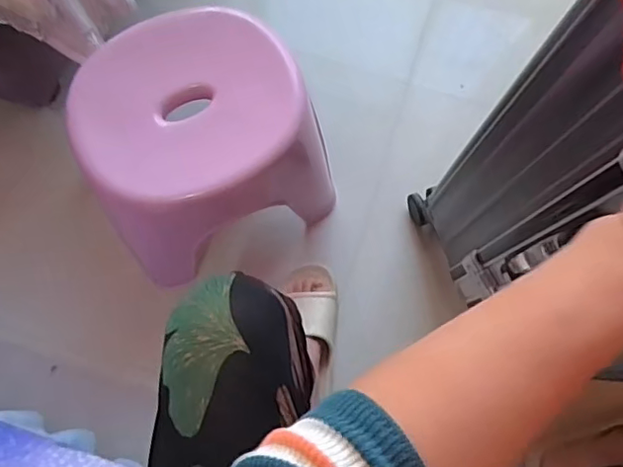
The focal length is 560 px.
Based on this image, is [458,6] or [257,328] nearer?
[257,328]

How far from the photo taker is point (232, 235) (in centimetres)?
93.7

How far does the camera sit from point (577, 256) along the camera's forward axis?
26.5 cm

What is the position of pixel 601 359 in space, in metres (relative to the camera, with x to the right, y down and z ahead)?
(0.130, 0.057, 0.254)

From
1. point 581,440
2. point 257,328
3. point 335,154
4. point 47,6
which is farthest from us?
point 335,154

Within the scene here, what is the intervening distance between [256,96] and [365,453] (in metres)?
0.542

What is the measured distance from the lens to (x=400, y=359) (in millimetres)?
284

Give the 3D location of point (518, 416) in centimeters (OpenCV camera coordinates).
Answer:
(9.2, 8.2, 25.3)

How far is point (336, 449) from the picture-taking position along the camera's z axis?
0.814 feet

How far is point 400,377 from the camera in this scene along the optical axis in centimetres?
27.4

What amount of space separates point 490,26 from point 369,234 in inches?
17.00

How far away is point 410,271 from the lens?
90.3cm

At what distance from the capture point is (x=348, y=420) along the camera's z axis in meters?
0.259

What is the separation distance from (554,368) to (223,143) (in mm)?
525

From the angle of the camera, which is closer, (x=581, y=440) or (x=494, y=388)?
(x=494, y=388)

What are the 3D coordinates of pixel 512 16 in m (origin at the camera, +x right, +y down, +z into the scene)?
(0.345, -0.373, 0.973)

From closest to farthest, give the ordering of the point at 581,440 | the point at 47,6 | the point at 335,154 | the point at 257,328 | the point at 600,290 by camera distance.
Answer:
the point at 600,290 → the point at 257,328 → the point at 47,6 → the point at 581,440 → the point at 335,154

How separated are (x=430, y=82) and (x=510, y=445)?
0.838 meters

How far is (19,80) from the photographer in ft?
2.859

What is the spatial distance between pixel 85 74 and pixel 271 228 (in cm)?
40.9

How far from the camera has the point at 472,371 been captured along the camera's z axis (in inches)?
10.06

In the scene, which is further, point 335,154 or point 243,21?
point 335,154

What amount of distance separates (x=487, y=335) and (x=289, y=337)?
0.678 ft
